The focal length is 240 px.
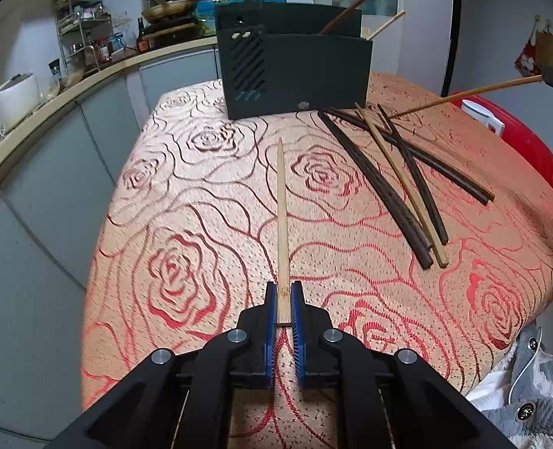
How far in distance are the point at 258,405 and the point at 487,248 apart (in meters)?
0.200

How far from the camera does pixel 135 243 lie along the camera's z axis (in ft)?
0.528

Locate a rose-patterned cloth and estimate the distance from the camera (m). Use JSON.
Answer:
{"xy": [202, 205], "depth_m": 0.185}

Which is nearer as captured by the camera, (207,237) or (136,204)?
(207,237)

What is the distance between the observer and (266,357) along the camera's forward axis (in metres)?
0.066

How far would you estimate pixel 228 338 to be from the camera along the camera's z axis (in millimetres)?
73

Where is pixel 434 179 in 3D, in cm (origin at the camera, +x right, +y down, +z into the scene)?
(15.7, -4.6, 20.1)

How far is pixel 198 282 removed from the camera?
0.138 meters

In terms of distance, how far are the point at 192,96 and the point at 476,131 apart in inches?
21.81

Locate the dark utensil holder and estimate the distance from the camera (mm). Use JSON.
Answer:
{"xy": [296, 76], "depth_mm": 270}

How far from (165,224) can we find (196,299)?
7.2 centimetres

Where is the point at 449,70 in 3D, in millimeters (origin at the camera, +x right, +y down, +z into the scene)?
(1626, -1481, 1482)

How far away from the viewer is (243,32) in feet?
0.699

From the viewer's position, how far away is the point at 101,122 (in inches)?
25.89

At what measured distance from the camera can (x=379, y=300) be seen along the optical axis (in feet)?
0.410

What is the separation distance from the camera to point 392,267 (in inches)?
5.47

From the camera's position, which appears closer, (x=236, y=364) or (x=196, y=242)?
(x=236, y=364)

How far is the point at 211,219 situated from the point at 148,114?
1.147m

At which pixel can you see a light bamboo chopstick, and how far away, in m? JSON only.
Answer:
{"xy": [281, 214], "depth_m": 0.174}

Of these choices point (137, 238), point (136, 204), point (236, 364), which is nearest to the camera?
point (236, 364)
